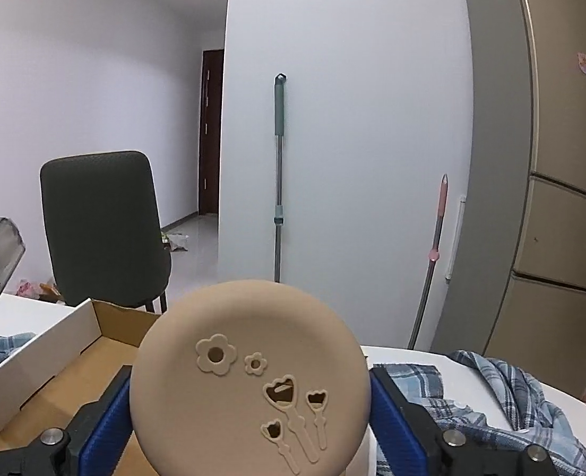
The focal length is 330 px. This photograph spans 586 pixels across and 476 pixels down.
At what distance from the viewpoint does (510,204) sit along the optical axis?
30.26 inches

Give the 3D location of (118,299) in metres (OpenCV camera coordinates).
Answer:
(-0.571, 0.192, 0.945)

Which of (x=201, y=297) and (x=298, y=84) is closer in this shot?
(x=201, y=297)

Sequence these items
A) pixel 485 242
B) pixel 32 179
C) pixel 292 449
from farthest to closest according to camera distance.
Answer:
1. pixel 32 179
2. pixel 485 242
3. pixel 292 449

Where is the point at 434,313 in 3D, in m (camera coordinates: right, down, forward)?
(0.612, 0.302, 1.275)

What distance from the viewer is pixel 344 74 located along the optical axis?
3.600 ft

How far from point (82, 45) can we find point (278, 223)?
201.3cm

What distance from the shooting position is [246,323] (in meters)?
0.097

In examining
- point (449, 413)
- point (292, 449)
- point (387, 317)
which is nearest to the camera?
point (292, 449)

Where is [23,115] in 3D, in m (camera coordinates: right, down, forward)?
(-1.516, -0.799, 1.326)

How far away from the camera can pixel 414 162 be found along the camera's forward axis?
1.142 meters

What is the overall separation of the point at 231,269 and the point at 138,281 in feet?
1.485

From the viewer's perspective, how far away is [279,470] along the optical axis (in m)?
0.081

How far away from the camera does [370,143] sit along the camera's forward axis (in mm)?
1150

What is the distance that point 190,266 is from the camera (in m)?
2.678

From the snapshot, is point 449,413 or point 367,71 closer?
point 449,413

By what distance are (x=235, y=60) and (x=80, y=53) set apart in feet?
4.959

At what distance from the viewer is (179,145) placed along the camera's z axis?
345.8 centimetres

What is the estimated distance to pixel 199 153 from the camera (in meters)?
3.961

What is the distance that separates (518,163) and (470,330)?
0.561 meters

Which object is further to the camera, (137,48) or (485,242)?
(137,48)

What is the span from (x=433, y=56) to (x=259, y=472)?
1337 mm

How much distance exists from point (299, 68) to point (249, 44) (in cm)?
22.0
